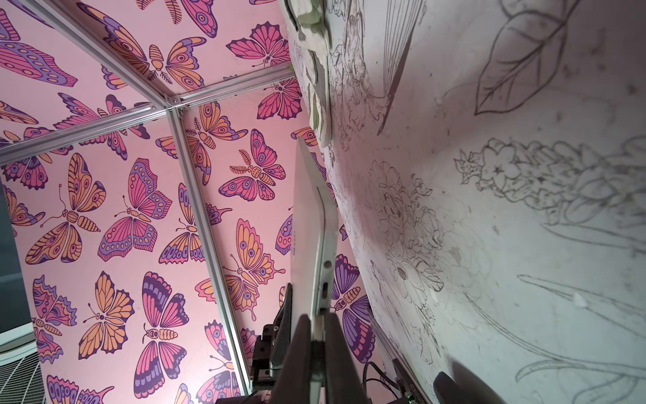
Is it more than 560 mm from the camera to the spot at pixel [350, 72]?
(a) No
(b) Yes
(a) No
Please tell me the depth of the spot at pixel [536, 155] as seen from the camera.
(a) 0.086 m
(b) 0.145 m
(a) 0.086 m
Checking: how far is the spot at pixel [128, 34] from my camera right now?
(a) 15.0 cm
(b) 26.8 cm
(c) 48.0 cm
(c) 48.0 cm
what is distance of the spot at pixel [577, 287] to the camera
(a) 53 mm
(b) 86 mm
(b) 86 mm
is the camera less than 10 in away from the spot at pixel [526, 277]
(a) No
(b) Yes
(b) Yes
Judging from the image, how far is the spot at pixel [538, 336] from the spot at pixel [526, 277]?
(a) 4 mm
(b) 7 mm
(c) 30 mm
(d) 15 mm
(c) 30 mm
